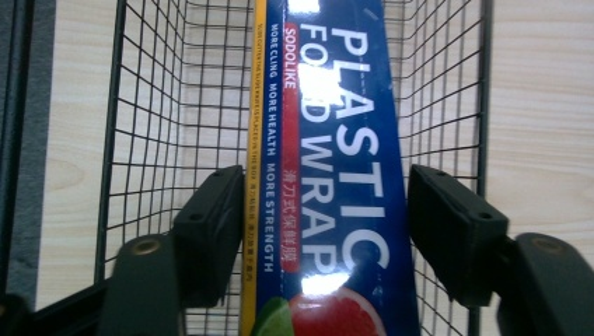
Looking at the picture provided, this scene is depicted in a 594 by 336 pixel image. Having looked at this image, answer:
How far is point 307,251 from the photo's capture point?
73 mm

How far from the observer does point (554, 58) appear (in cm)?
20.9

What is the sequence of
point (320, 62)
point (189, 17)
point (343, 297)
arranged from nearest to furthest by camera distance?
point (343, 297) < point (320, 62) < point (189, 17)

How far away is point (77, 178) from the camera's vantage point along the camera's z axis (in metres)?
0.19

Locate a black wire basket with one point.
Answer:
[161, 105]

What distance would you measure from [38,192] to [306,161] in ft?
3.31

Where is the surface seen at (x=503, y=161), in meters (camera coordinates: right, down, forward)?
(0.141, -0.004, 0.206)

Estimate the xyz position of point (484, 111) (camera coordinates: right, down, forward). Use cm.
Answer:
(7.6, -2.3, 12.2)

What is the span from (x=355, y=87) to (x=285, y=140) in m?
0.03

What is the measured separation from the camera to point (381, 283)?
0.07m

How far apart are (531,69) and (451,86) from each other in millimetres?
59

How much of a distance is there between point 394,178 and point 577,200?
0.21 m

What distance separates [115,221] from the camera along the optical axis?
19.0cm

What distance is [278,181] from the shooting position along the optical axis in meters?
0.08

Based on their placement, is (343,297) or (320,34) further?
(320,34)

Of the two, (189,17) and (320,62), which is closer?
(320,62)

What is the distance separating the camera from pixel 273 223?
7.5 cm

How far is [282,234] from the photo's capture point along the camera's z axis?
74 mm
